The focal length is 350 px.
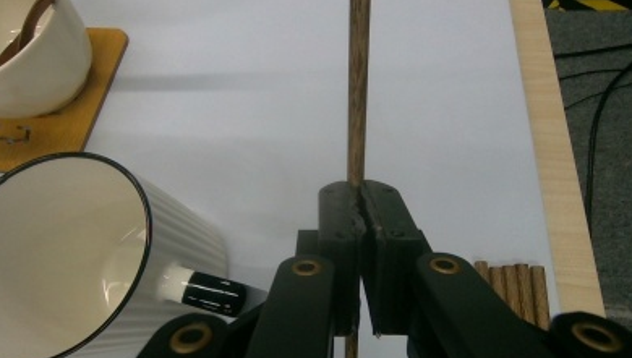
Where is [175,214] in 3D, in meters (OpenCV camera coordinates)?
(-0.066, 0.017, 0.168)

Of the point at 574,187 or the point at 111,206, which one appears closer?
the point at 111,206

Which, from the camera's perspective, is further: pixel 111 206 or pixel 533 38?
pixel 533 38

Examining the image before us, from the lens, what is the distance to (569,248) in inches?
8.87

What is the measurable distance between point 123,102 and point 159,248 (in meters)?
0.194

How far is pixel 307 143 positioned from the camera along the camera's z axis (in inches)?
10.00

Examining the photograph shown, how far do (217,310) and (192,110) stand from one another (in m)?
0.181

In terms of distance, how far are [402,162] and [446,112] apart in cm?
5.1

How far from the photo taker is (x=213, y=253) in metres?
0.201

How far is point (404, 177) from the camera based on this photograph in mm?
237

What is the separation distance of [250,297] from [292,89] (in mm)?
172

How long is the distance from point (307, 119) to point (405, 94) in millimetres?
75

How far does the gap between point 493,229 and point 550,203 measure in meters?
0.054

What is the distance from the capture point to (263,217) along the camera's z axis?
237 mm

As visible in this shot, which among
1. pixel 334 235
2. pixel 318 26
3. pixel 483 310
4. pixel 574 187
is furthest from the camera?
pixel 318 26

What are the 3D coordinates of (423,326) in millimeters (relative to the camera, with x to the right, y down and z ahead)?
(22, 30, 70)

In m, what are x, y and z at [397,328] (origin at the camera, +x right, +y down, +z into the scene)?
(0.019, 0.034, 0.079)

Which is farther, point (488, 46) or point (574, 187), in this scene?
point (488, 46)

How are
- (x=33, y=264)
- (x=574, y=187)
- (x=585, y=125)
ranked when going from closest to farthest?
(x=33, y=264), (x=574, y=187), (x=585, y=125)

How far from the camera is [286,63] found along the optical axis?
0.283 meters

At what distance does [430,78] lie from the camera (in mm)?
263

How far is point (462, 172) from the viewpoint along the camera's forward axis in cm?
23.4

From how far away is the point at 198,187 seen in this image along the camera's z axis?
0.824 ft
